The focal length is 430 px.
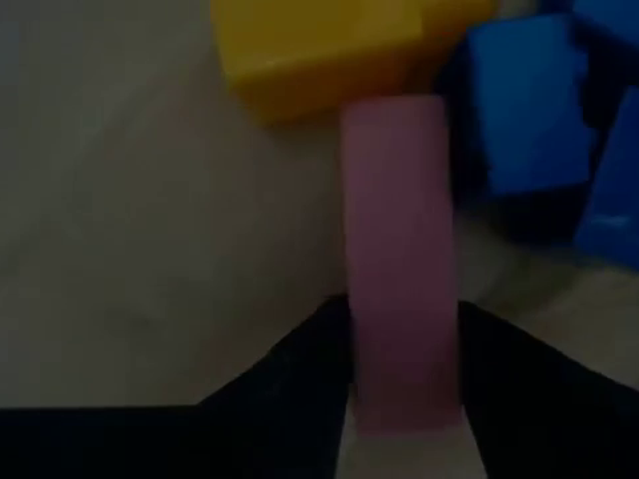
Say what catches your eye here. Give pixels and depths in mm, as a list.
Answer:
- chunky yellow block [321, 55]: 74 mm
- long pink plastic bar [398, 253]: 92 mm

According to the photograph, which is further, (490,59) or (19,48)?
(19,48)

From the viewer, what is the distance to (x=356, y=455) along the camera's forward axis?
10.5 cm

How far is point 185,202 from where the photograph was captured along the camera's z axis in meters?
0.107

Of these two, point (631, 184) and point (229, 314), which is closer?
point (631, 184)

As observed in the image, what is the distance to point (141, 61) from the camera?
107 millimetres

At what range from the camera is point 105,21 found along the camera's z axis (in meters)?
0.107

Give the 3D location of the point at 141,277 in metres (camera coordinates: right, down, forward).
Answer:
(-0.042, 0.009, 0.108)

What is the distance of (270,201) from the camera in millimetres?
105

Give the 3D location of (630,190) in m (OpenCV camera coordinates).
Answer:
(0.054, -0.009, 0.070)

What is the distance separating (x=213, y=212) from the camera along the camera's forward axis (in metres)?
0.106

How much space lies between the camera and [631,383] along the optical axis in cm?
10.0

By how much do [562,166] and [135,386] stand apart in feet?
0.346

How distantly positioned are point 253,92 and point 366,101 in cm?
2.5

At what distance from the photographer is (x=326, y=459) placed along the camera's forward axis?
7.8 centimetres

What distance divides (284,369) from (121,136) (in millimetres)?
72

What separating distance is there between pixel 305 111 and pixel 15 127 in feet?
0.228
